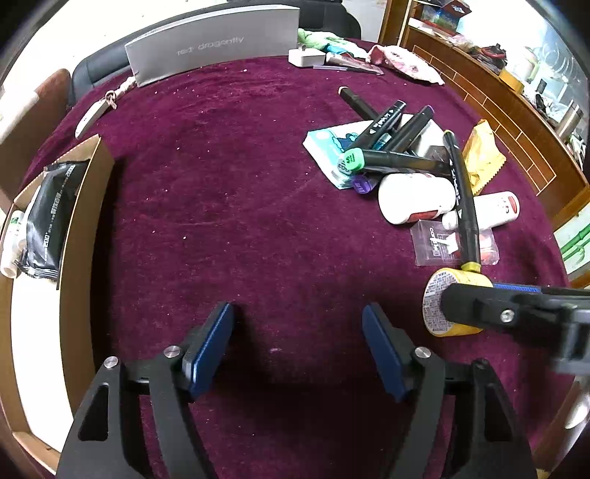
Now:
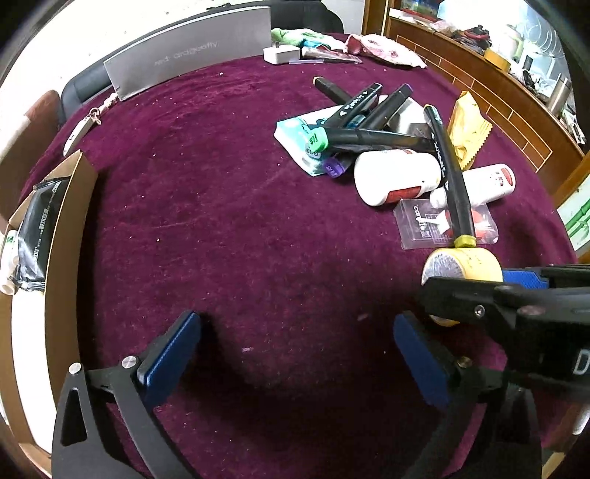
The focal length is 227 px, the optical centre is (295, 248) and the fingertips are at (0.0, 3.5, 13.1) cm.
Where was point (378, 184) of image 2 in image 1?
[403, 205]
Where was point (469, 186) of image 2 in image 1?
[478, 211]
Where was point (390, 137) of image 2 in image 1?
[414, 161]
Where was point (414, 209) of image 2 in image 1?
[430, 231]
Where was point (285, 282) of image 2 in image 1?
[313, 291]
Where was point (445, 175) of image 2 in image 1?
[460, 203]
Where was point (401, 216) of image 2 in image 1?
[418, 236]
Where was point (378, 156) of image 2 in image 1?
[404, 180]
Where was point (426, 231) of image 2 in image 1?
[437, 250]
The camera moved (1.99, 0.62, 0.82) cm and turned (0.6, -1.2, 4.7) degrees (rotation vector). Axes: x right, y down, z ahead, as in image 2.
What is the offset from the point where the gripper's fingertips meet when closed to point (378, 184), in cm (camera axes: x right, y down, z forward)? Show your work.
Same point in image 1: (403, 205)
Lens distortion: too large to triangulate
Depth by eye ~ 11.6 cm
Right of the camera ~ 4.6 cm
Down from the camera ~ -3.6 cm
Offset = (right, down, depth) - fingertips = (4.6, -3.6, 11.6) - (0.0, 3.5, 13.1) = (4.6, -7.1, -1.5) cm
Between the fingers? no
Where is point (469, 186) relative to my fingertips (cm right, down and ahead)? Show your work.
Same point in image 1: (478, 211)
Lens distortion: too large to triangulate
Depth by eye ~ 12.2 cm
Right of the camera ~ 12.5 cm
Down from the camera ~ -4.5 cm
Offset = (right, down, depth) - fingertips = (12.5, -4.5, 12.2) - (0.0, 3.5, 13.1) = (12.5, -8.0, -0.9) cm
Between the fingers? no
